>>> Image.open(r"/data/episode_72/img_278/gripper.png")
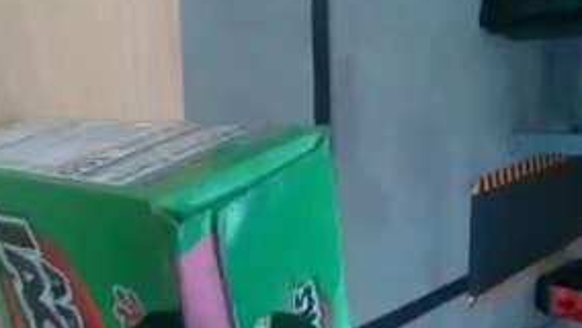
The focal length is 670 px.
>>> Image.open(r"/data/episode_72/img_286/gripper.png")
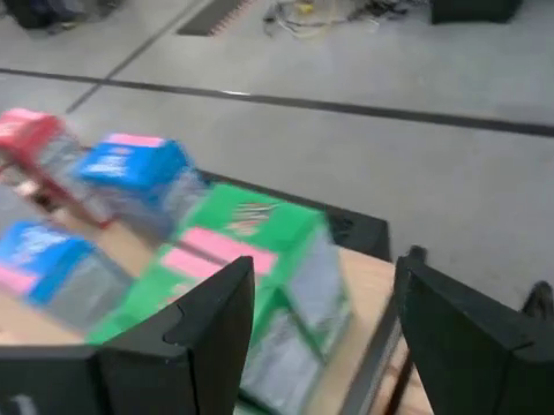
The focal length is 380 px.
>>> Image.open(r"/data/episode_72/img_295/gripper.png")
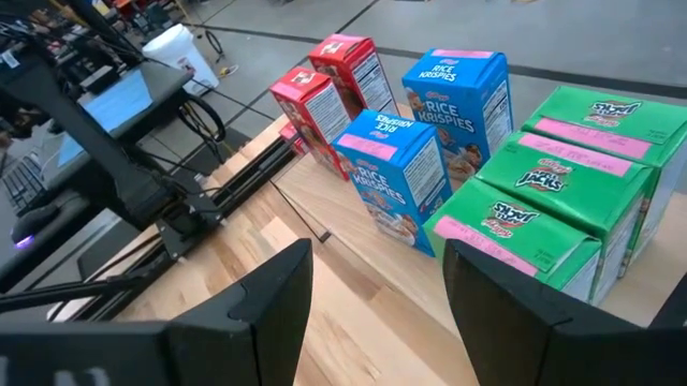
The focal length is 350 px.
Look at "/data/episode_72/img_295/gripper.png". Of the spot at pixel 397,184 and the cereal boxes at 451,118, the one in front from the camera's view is the spot at pixel 397,184.
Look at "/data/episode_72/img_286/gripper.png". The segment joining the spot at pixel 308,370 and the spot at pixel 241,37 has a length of 10.2 ft.
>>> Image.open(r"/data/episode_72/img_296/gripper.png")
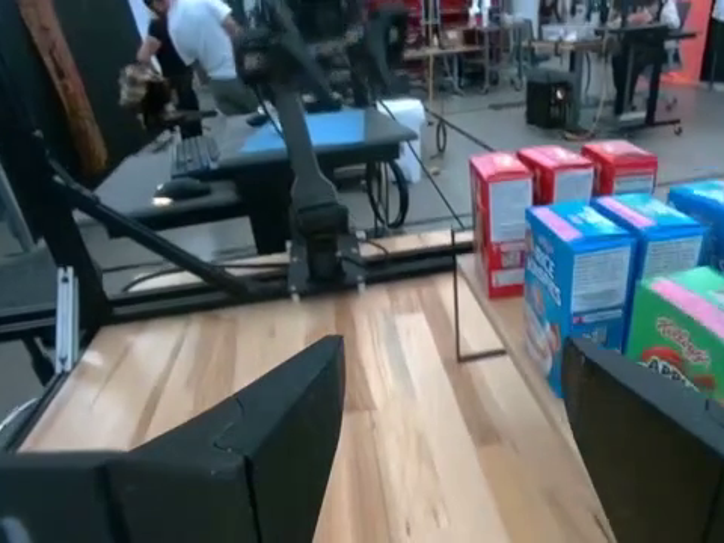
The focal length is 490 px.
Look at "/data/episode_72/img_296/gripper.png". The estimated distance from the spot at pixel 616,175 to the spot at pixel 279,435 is 1.4 ft.
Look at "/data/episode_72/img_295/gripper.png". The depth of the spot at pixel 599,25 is 6.4 ft.
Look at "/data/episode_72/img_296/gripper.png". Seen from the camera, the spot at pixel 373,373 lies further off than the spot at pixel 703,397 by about 1.8 ft.
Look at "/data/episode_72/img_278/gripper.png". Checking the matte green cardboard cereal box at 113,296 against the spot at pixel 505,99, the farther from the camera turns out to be the spot at pixel 505,99.
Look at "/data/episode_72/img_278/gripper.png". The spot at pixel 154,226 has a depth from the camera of 0.3 ft.
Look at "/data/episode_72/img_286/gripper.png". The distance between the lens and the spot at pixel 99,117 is 9.1 ft.
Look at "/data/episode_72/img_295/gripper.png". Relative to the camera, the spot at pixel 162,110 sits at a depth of 3.1 ft.
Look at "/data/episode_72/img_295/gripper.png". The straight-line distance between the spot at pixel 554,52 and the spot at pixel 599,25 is 1.0 ft.
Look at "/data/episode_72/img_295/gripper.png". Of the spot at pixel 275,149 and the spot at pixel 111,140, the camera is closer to the spot at pixel 111,140.
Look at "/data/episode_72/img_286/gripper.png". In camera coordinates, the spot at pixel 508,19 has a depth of 6.9 ft.
